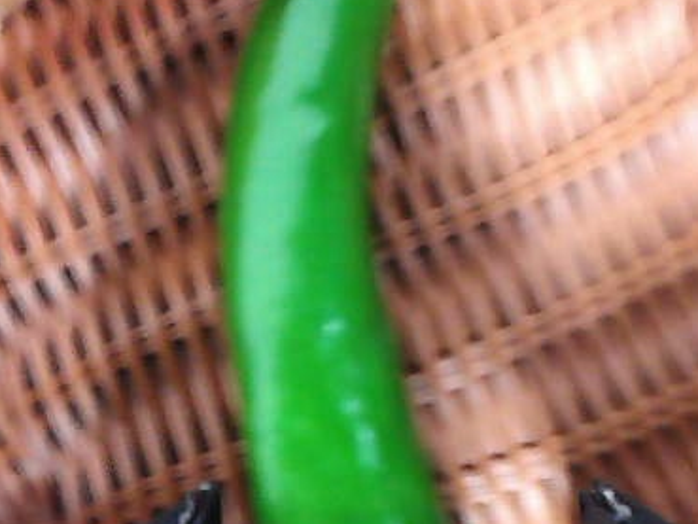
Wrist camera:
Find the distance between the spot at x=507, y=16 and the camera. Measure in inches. about 5.8 in
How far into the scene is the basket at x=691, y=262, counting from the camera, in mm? about 139 mm
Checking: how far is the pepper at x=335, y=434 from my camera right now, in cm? about 11.3 cm
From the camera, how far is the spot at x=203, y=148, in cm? about 14.9 cm
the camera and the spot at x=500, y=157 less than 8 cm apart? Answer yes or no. no
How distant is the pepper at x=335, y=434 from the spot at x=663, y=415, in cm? about 5.8 cm
